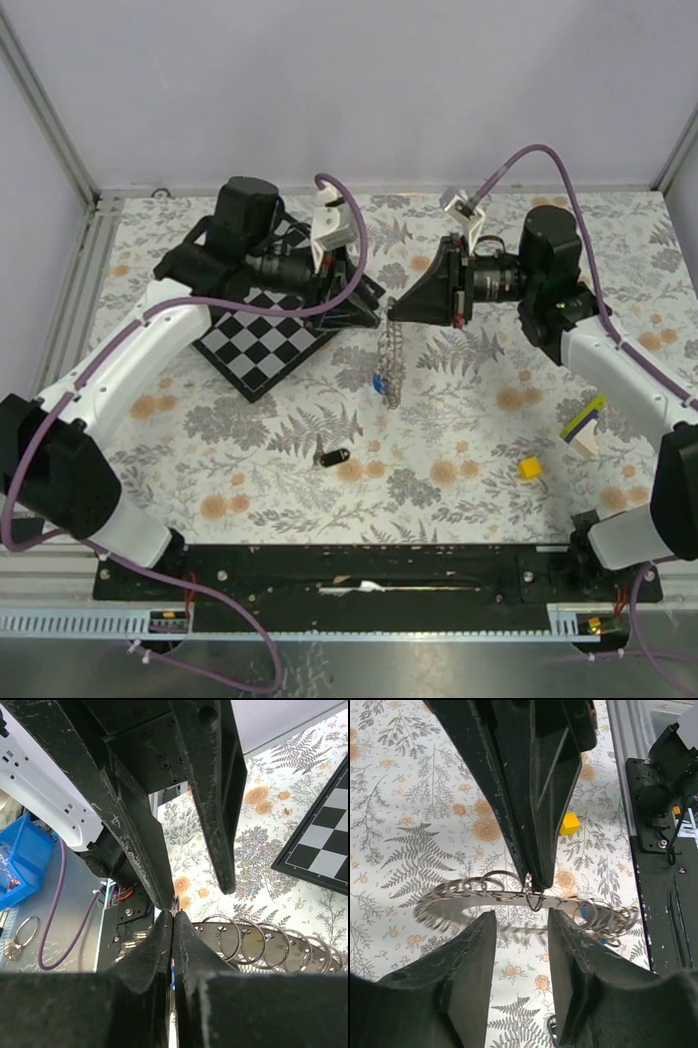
Between the blue bin located at [13, 863] and the spot at pixel [23, 756], the one that lies farther from the camera is the blue bin located at [13, 863].
The z-distance from the camera to the spot at pixel [177, 975] is 0.076 m.
Along the camera's viewing axis, the spot at pixel [80, 742] is 0.128 m out.
